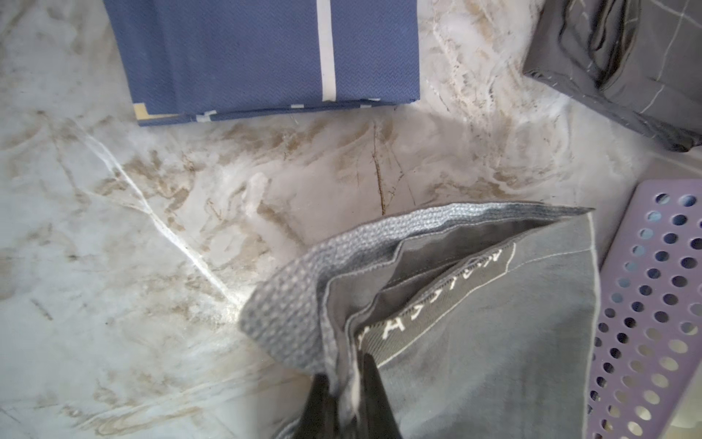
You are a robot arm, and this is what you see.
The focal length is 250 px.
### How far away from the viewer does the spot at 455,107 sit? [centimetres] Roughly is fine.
18 centimetres

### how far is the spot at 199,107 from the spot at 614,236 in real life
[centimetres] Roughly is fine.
36 centimetres

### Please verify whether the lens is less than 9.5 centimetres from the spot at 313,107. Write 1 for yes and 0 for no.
0

